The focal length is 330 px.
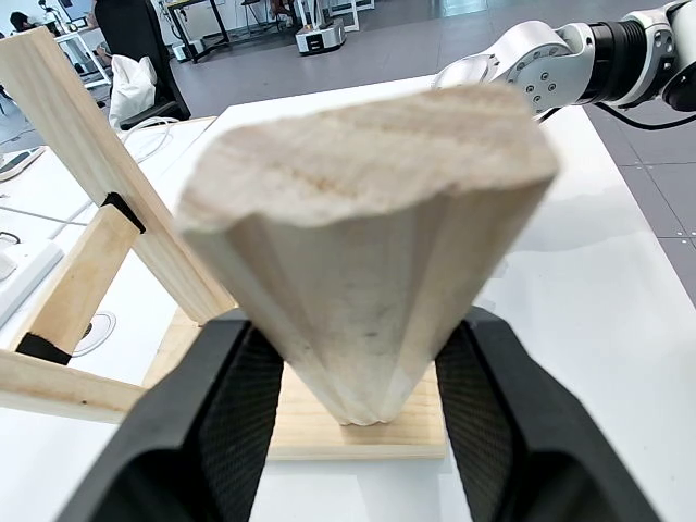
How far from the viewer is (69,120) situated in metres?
0.169

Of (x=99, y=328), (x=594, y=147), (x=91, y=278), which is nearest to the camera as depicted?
(x=91, y=278)

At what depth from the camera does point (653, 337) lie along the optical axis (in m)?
0.234

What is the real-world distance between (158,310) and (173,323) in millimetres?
33

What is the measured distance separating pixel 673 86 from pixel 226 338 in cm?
38.9

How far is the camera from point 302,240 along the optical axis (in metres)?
0.046

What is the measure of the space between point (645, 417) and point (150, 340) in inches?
15.13

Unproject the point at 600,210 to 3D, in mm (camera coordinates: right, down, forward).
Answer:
(241, -74, 324)

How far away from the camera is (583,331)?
0.246 m

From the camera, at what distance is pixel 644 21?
255 mm

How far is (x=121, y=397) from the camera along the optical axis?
176 mm

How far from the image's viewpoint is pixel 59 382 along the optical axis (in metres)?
0.148

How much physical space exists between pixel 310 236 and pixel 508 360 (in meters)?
0.044

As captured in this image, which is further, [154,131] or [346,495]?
[154,131]

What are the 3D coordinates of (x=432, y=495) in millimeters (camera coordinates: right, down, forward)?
(45, 123, 194)

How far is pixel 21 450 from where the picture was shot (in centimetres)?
25.4

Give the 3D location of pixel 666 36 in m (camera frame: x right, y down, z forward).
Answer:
(0.244, -0.196, 0.250)

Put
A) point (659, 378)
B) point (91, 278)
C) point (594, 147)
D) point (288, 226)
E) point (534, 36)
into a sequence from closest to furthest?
point (288, 226) → point (91, 278) → point (659, 378) → point (534, 36) → point (594, 147)

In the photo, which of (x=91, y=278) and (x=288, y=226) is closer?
(x=288, y=226)

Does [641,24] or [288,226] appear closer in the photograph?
[288,226]

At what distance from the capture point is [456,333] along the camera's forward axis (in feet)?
0.240

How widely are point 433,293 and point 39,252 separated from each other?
0.582m

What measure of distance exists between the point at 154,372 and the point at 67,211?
0.404 meters
